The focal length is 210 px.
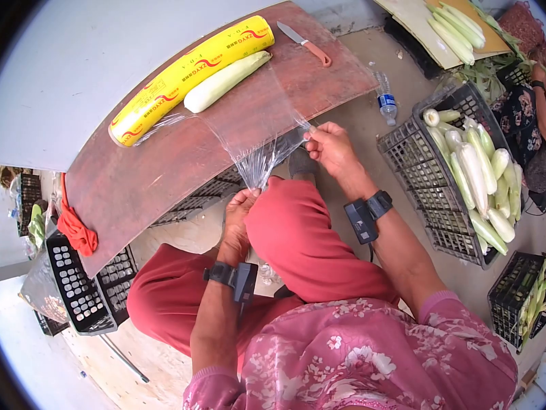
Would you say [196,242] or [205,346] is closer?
[205,346]

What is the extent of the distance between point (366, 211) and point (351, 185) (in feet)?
0.19

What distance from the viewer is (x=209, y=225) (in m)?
0.72

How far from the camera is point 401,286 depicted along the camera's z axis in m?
0.28

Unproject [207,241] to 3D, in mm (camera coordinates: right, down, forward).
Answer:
(-238, 128, 728)

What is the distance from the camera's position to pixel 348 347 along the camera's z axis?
17.8 cm

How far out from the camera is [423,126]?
0.36 meters

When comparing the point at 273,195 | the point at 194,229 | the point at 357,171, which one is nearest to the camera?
the point at 273,195

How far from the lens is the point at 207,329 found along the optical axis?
28.2cm

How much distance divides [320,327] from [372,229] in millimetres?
166

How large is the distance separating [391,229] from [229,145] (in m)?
0.34

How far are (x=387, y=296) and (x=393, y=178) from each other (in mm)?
473

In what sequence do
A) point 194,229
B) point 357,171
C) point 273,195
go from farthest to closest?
point 194,229 > point 357,171 > point 273,195

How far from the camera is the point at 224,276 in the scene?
0.35 meters

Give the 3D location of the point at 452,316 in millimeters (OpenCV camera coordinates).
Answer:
(208, 132, 152)

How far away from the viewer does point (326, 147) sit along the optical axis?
34.3cm

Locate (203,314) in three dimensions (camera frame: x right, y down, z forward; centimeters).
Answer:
(-11.8, 17.8, 29.9)

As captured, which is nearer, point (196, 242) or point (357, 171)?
point (357, 171)

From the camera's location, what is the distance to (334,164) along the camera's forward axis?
0.35m

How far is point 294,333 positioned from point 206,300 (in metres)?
0.16

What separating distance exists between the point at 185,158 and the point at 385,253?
16.87 inches

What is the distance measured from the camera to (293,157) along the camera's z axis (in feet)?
2.12

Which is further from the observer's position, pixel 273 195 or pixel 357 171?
pixel 357 171
